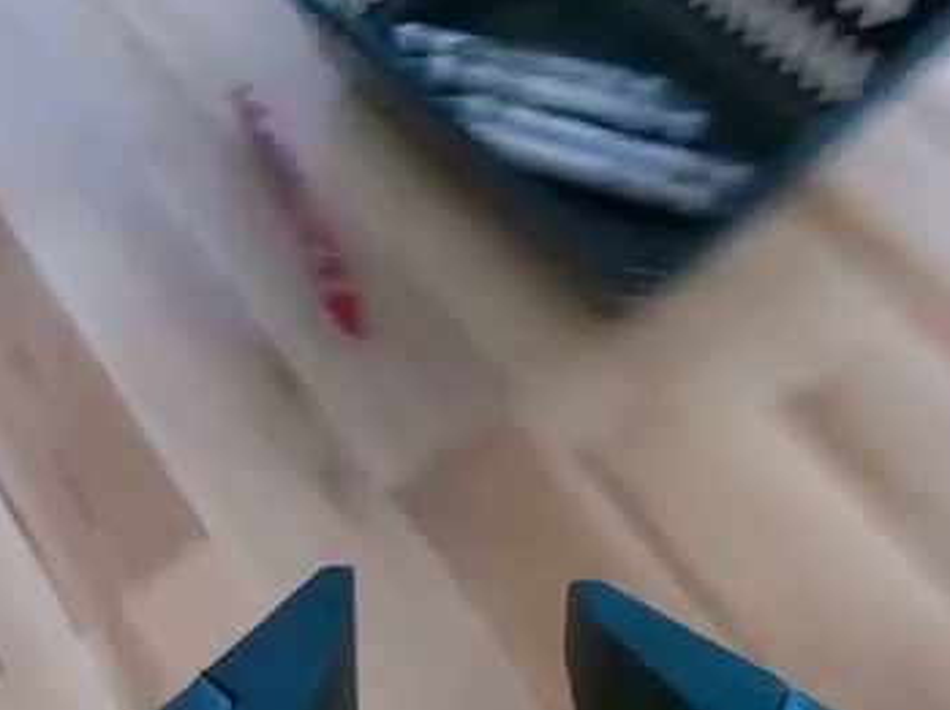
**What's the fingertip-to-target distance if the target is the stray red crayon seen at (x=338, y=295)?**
16.0 cm

